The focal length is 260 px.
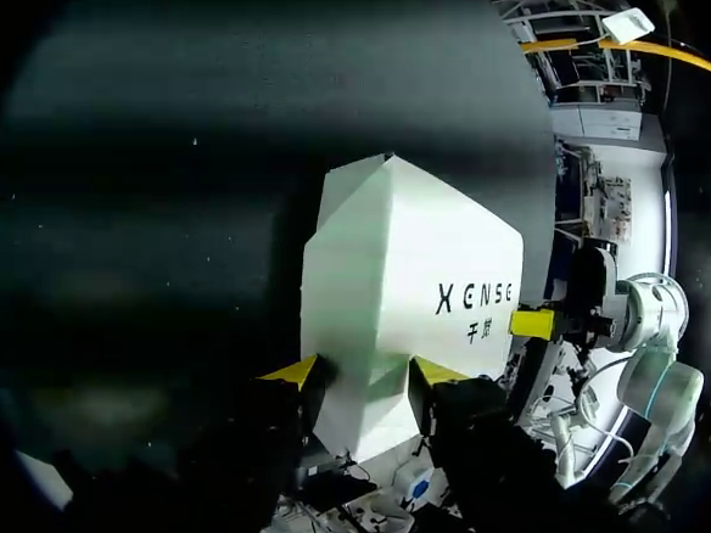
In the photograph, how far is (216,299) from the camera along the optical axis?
3.98 inches

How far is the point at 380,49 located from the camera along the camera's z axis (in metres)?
0.128

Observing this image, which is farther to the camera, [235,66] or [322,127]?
[322,127]

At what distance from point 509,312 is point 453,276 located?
129mm

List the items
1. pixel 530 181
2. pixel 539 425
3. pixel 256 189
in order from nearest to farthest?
1. pixel 256 189
2. pixel 530 181
3. pixel 539 425

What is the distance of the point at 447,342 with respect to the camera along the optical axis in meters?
0.132

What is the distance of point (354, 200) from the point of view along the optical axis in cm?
10.1

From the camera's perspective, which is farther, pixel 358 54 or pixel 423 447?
pixel 423 447

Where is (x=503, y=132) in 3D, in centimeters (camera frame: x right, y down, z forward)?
(18.8, -17.4, 25.8)

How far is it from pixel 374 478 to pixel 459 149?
2.353 meters

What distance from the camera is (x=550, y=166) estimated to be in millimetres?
481

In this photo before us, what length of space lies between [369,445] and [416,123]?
0.202 m

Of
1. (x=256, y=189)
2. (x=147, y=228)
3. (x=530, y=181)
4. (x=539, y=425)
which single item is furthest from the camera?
(x=539, y=425)

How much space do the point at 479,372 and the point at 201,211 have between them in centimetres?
20.8

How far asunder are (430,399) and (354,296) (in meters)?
0.049

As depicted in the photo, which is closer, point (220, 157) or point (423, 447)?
point (220, 157)

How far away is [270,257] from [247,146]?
0.171ft

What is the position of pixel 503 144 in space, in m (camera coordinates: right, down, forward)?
(0.186, -0.156, 0.260)

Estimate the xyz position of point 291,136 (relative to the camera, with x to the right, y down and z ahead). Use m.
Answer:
(-0.031, -0.062, 0.110)

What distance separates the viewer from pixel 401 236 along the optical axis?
0.098m

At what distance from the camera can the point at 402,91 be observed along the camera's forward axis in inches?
5.76

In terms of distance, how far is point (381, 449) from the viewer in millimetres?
111

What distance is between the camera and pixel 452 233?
0.396ft
